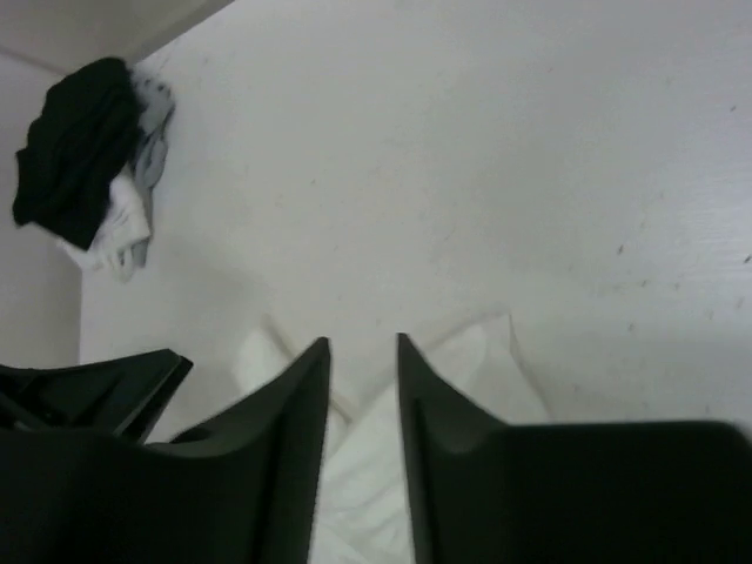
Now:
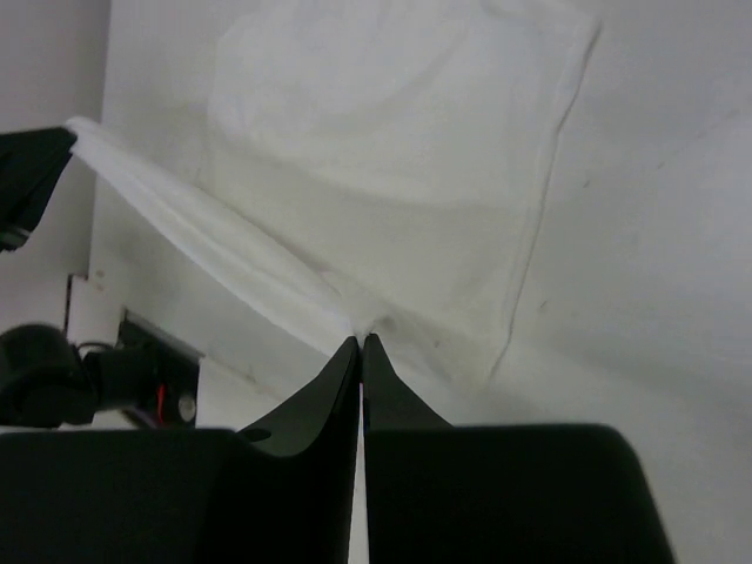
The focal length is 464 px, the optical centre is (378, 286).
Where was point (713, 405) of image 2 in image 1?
out of view
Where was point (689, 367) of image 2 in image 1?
out of view
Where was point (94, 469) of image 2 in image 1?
on the gripper
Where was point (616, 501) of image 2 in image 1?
on the gripper
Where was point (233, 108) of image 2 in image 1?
hidden
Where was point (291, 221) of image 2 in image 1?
out of view
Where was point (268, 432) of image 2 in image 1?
on the gripper
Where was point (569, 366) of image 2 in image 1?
out of view
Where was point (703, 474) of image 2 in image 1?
out of view
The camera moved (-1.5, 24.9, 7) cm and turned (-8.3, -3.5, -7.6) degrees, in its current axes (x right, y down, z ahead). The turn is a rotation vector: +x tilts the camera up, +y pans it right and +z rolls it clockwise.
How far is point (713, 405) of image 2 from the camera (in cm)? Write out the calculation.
In image 1: out of view, so can't triangulate
Depth ≈ 17.9 cm
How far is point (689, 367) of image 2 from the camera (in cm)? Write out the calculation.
In image 1: out of view, so can't triangulate
Depth ≈ 18.4 cm
